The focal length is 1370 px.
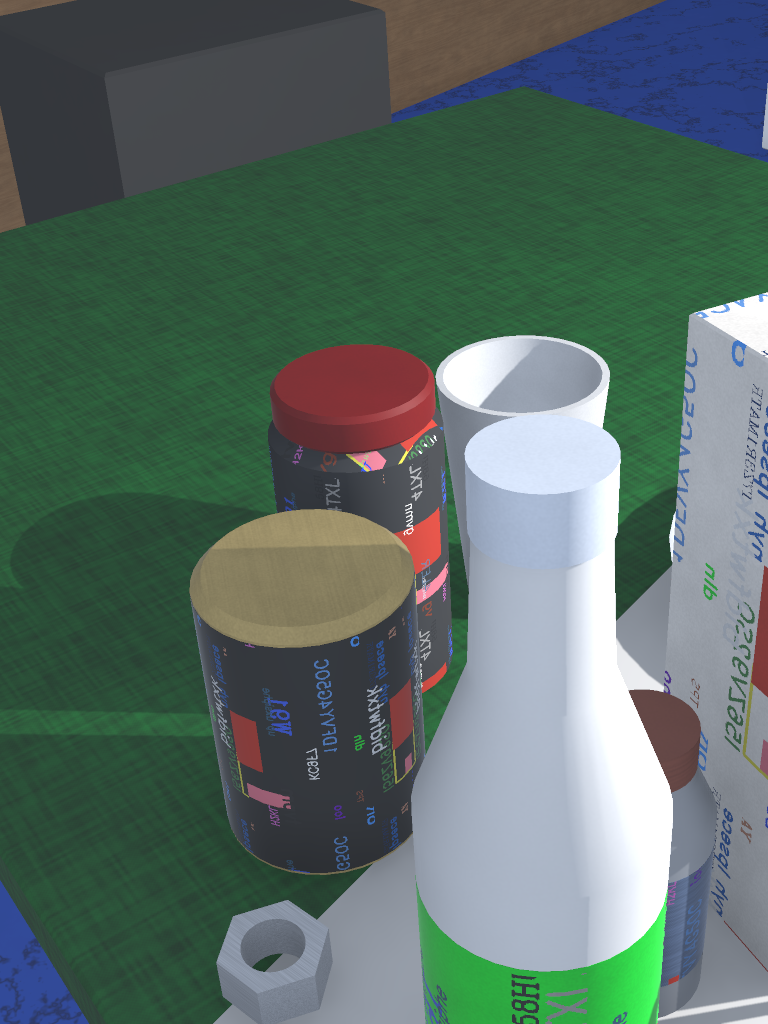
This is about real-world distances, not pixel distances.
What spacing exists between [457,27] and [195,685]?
4.120 m

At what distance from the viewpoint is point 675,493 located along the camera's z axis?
0.671 meters

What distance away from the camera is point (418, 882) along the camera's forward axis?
0.323m

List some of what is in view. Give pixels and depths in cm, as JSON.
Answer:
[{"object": "bottle", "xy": [541, 758], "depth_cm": 28.4}, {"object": "can", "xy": [313, 686], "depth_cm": 42.9}]

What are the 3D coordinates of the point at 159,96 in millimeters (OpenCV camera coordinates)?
(-233, -432, 1425)

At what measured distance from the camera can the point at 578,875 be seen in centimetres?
29.0

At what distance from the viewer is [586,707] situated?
28.3cm

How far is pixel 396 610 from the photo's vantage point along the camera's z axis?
1.423 ft

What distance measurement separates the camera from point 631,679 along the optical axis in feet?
1.831

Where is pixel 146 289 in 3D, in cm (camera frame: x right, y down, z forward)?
(-15.9, -14.9, 91.7)

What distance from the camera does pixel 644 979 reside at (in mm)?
321

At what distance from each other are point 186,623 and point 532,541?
14.56 inches

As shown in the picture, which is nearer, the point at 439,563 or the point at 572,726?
the point at 572,726

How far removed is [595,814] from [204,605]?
0.599ft

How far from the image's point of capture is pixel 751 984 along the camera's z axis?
1.421 ft

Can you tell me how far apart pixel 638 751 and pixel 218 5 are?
1.474m

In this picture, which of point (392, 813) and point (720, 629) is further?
point (392, 813)

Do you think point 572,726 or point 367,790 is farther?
point 367,790
